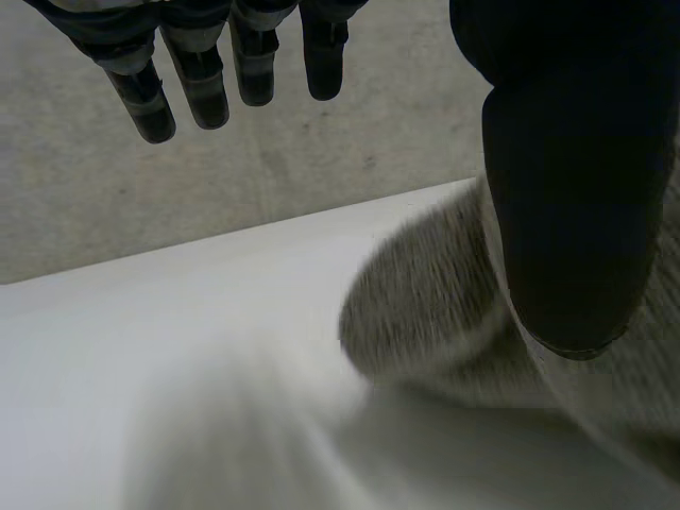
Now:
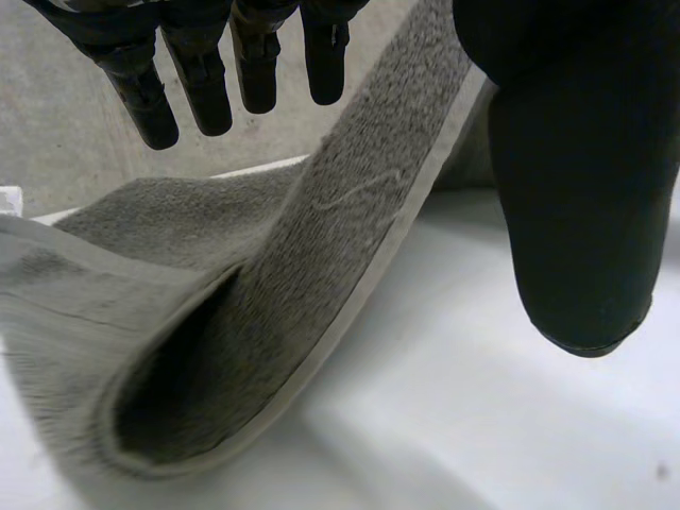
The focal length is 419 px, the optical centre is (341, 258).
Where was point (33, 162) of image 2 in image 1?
[191, 196]
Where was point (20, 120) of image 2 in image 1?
[185, 163]
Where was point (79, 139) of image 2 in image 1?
[226, 177]
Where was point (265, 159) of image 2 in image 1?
[378, 194]
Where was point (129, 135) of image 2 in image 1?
[265, 173]
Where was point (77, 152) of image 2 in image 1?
[223, 188]
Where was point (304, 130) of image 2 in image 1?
[416, 166]
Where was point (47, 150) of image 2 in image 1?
[202, 187]
